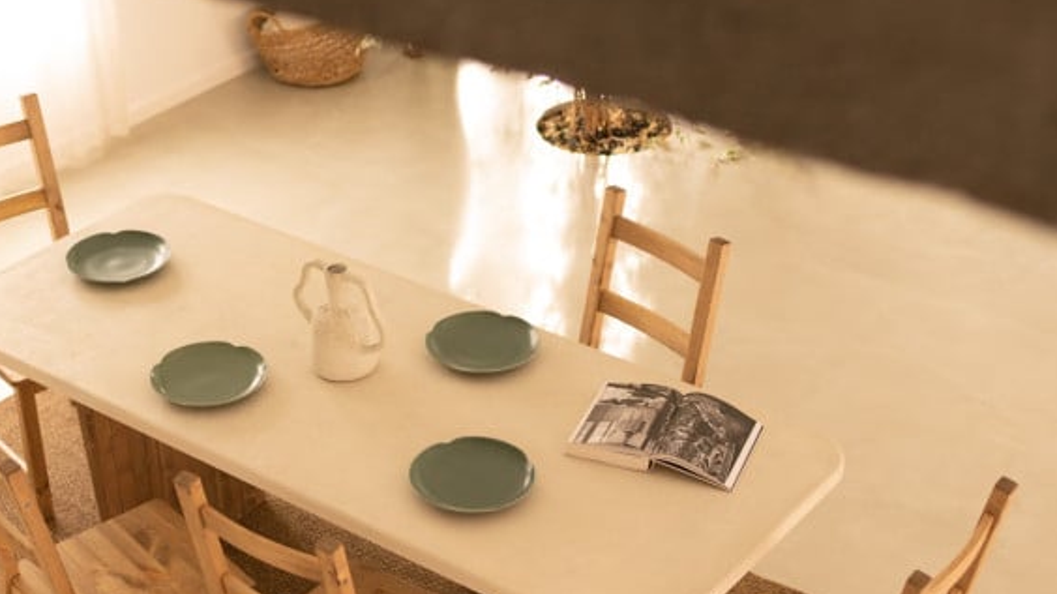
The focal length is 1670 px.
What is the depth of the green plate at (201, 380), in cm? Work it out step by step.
Edge pixels: (150, 375), (266, 375)
Actual size ≈ 22.9 cm
Size in the image = 266 - 150 = 116 px
Depth = focal length * actual size / size in the image = 1670 * 22.9 / 116 = 329.7 cm
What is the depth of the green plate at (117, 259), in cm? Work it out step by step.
Edge pixels: (66, 264), (170, 253)
Actual size ≈ 23.0 cm
Size in the image = sqrt((170 - 66)^2 + (264 - 253)^2) = 105 px
Depth = focal length * actual size / size in the image = 1670 * 23.0 / 105 = 365.8 cm
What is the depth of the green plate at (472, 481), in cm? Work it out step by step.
Edge pixels: (409, 476), (535, 476)
Actual size ≈ 22.4 cm
Size in the image = 535 - 409 = 126 px
Depth = focal length * actual size / size in the image = 1670 * 22.4 / 126 = 296.9 cm
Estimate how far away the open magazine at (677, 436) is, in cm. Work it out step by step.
Edge pixels: (587, 409), (751, 450)
Actual size ≈ 31.0 cm
Size in the image = sqrt((751 - 587)^2 + (450 - 409)^2) = 169 px
Depth = focal length * actual size / size in the image = 1670 * 31.0 / 169 = 306.3 cm
